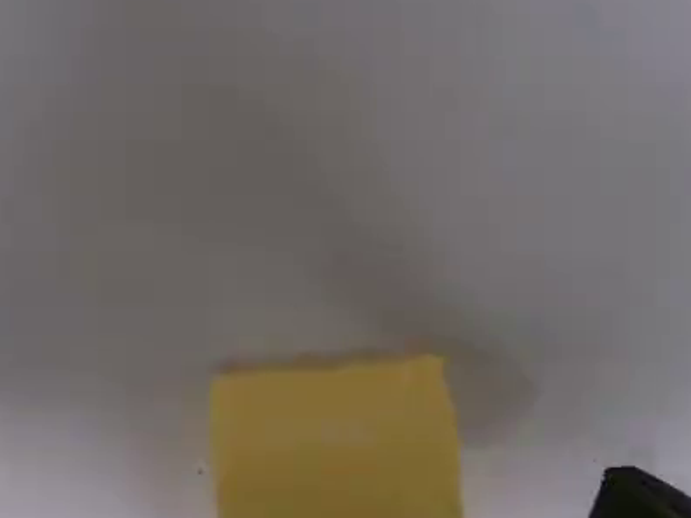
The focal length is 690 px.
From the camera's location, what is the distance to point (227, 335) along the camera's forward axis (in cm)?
9.2

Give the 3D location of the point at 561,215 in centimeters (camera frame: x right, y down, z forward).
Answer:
(2.6, -0.5, 8.6)

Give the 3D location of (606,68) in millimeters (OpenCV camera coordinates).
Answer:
(27, -20, 75)

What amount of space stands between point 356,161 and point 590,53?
0.03 m

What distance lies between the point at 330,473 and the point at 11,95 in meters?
0.06

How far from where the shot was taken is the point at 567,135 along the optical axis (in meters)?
0.08

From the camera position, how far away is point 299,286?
0.09 m

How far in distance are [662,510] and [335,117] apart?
0.06 metres

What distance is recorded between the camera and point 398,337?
0.10 metres

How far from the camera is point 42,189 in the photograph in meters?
0.08

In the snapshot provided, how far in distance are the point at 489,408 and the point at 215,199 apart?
2.12 inches

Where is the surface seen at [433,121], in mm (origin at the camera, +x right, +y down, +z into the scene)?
(9, -15, 76)

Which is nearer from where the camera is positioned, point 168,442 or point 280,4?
point 280,4

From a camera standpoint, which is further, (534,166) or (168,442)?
(168,442)

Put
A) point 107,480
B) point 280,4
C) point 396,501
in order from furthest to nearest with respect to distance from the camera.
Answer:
point 107,480, point 396,501, point 280,4

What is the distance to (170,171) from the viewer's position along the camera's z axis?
0.08m

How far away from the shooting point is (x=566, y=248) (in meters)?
0.09

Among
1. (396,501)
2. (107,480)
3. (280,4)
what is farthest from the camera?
(107,480)

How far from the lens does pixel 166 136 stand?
0.242 feet

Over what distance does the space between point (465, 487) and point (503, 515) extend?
0.01m

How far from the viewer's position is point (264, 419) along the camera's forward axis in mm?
92

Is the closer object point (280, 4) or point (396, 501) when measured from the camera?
point (280, 4)

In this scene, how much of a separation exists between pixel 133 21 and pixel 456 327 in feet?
0.18
